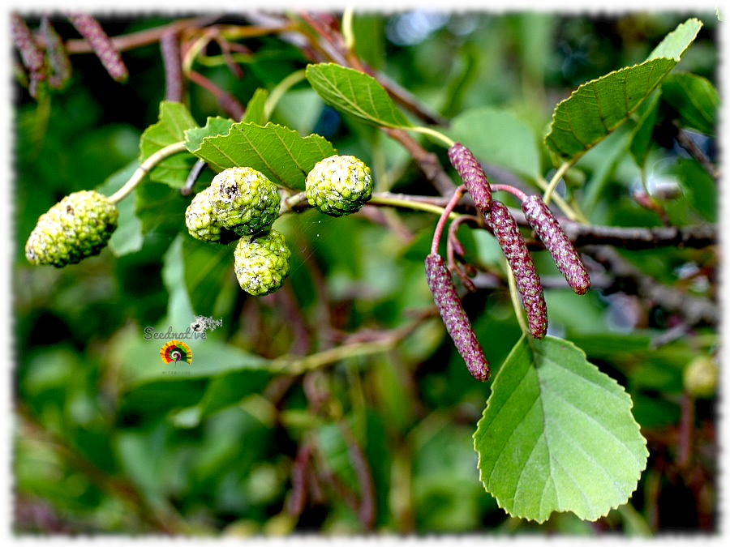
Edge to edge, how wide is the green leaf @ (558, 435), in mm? Something like 37 mm.
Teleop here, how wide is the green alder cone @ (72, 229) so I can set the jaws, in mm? 14 mm wide.
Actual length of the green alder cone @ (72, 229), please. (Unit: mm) It's 22 mm long.
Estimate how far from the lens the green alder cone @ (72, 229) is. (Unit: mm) 219 mm, roughly.
